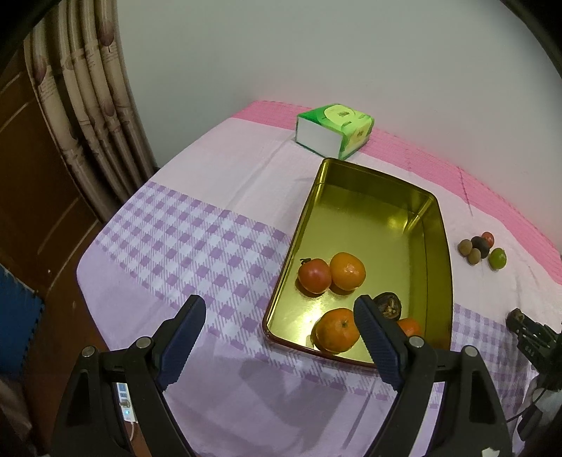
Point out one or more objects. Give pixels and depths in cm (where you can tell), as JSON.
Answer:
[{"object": "curtain", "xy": [94, 105]}, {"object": "gold tin", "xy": [351, 168], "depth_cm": 27.6}, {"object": "green tissue pack", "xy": [334, 129], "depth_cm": 31.0}, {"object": "red tomato", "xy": [314, 276], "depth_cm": 20.4}, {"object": "dark fruit", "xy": [388, 306], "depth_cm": 18.9}]

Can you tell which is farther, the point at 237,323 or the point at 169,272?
the point at 169,272

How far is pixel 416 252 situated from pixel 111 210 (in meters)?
1.198

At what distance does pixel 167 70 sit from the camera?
0.518 meters

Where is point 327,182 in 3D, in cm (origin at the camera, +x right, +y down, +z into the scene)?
(7.1, -8.2, 30.8)

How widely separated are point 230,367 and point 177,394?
6.4 cm

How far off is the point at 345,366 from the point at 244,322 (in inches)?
4.30

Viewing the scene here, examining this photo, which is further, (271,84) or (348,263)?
(271,84)

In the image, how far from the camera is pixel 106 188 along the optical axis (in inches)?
30.87

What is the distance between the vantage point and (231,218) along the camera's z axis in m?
0.270

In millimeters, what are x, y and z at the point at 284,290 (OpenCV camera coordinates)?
(5, 54, 219)

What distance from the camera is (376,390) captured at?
159 millimetres

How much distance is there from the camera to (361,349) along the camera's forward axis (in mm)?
185

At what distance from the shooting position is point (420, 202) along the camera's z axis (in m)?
0.270

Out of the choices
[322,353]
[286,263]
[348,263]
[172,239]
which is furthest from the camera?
[172,239]

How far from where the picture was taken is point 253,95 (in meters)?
0.525

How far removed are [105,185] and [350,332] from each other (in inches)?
44.42

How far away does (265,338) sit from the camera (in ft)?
0.631
